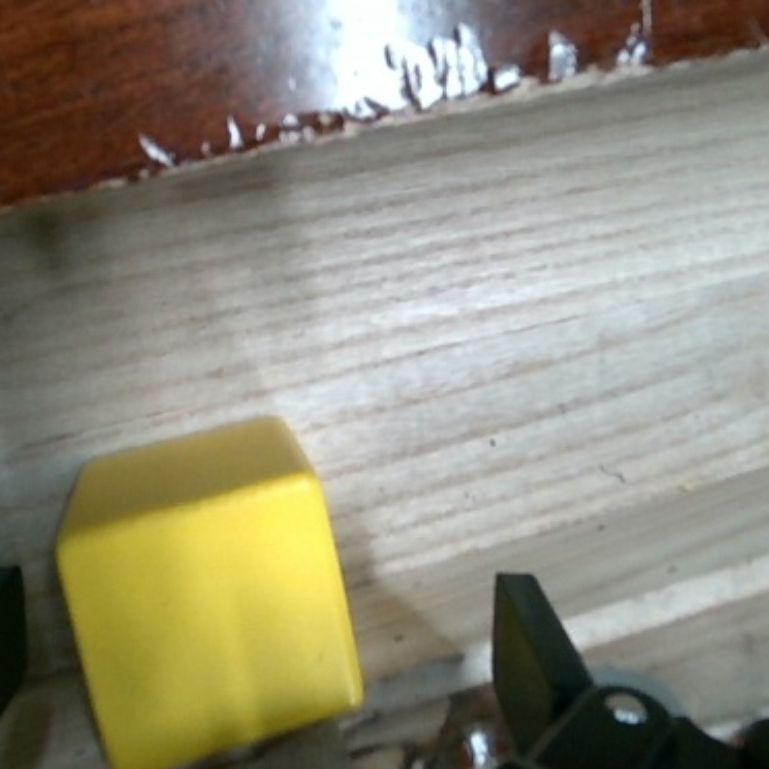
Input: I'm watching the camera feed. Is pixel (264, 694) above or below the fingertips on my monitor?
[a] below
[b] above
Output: a
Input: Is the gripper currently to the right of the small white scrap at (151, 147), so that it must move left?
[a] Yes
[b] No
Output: a
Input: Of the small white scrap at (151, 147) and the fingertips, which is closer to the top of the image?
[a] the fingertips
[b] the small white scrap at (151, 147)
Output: b
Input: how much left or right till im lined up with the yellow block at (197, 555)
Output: Left by 12 millimetres.
